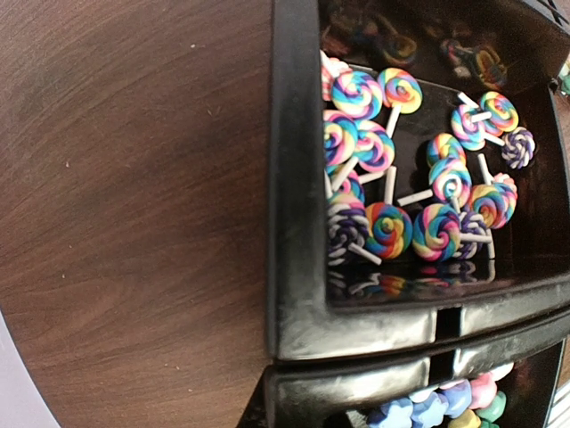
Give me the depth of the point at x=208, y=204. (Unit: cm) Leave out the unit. 18.6
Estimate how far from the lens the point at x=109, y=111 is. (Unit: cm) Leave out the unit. 18.3
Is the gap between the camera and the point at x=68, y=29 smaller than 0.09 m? No.
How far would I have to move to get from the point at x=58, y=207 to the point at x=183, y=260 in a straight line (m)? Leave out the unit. 0.117
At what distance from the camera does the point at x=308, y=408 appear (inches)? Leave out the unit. 1.8
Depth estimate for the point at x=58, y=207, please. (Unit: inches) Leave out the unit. 7.3
